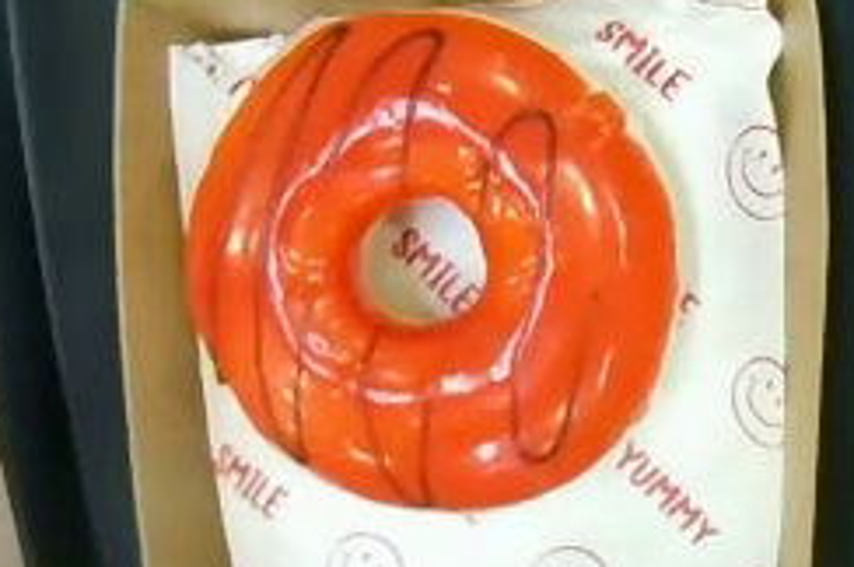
What does the donut at x=484, y=407 measure across? Tell me briefly.
Answer:
Width-wise, the donut at x=484, y=407 comes in at 3.8 in.
